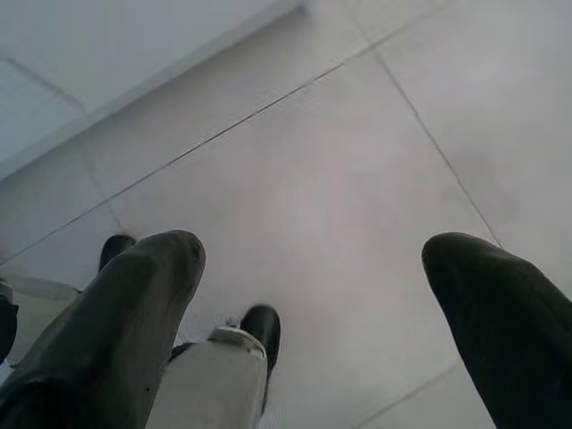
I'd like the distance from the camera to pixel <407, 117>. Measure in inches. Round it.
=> 26in
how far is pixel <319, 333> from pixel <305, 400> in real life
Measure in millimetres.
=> 119mm
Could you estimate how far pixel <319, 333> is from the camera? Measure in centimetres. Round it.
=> 64cm
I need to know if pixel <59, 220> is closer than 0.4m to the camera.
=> no
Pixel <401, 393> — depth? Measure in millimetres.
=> 632mm
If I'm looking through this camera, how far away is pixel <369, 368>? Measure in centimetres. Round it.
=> 64cm
